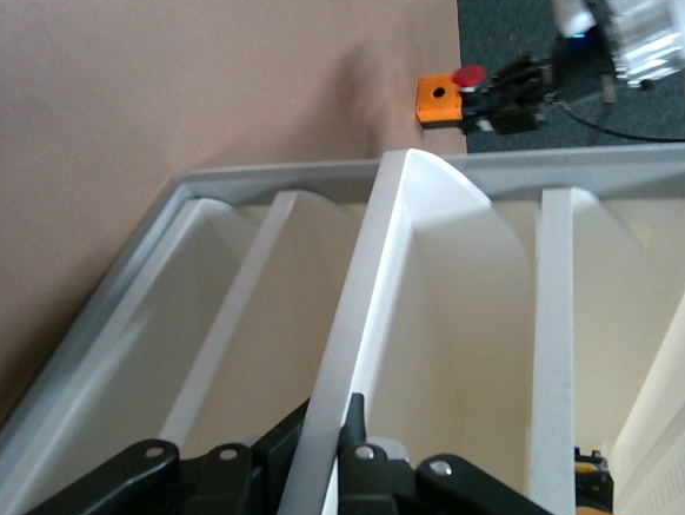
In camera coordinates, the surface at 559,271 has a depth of 17.0 cm.
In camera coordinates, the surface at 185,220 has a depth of 26.7 cm.
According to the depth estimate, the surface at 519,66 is 54.5 cm from the camera.
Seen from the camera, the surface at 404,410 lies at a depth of 22.7 cm.
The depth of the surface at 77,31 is 22.7 cm.
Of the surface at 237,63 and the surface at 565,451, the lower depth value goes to the surface at 565,451.
